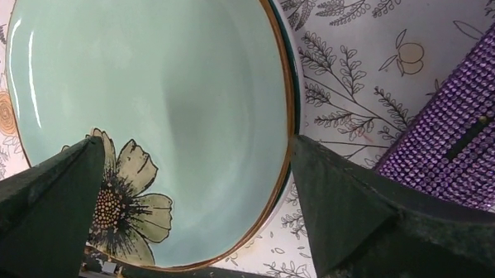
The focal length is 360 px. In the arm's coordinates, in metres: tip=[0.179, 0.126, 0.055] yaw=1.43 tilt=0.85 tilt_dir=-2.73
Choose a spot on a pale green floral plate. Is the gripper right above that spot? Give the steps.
Pale green floral plate: at (149, 45)
Where the gripper would land: (234, 125)
Gap right in the image ≈ -0.053 m
Gap up in the image ≈ 0.039 m
Image right, in the arm's axes = (cos(yaw), sin(yaw)) = (cos(1.43), sin(1.43)) = (0.140, 0.990)
Image up, in the arm's axes = (-sin(yaw), cos(yaw)) = (-0.990, 0.140)
Move = gap right × image right + gap up × image up = -0.053 × (0.140, 0.990) + 0.039 × (-0.990, 0.140) = (-0.046, -0.047) m
Goal = tip + move = (0.179, 0.126) + (-0.046, -0.047) = (0.133, 0.079) m
Distance to move = √((-0.046)² + (-0.047)²) = 0.066 m
Lined up (within 0.02 m)? 0.066 ≥ 0.02, so no
